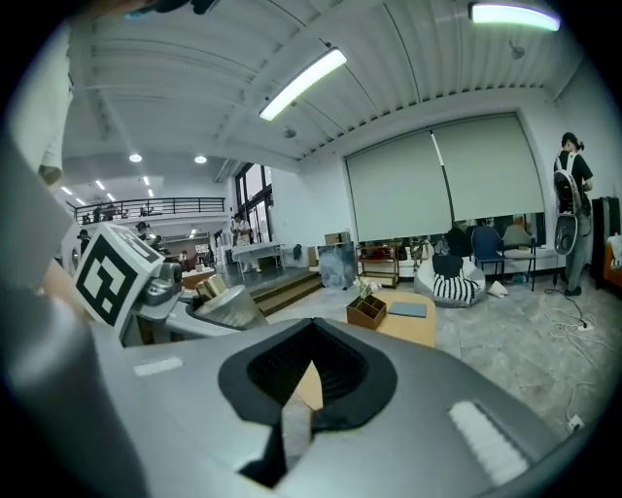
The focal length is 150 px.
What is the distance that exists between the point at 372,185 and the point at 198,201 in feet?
25.196

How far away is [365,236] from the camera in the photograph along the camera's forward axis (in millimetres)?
2670

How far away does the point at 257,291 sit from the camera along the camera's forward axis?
7.386 feet

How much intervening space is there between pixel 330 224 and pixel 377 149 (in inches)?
65.93

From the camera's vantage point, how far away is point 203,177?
6.044m

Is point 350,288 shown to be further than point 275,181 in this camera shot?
No

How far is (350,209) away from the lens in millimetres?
2674

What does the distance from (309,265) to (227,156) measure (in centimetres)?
274.5

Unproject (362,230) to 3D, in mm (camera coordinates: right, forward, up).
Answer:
(937, 2683, 318)

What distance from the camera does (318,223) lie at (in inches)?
123.22

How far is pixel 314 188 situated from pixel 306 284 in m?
2.009

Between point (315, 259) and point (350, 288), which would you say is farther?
point (315, 259)

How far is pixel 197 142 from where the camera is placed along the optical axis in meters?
1.586

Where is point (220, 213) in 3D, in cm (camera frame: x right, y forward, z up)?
(-477.6, 669.9, 170.9)

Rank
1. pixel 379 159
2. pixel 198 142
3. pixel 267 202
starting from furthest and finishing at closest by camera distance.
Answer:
pixel 267 202 > pixel 379 159 > pixel 198 142

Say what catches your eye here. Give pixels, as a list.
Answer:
- container (228, 305)

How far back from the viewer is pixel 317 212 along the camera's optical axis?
3101 mm

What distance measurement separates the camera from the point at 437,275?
4.876 feet
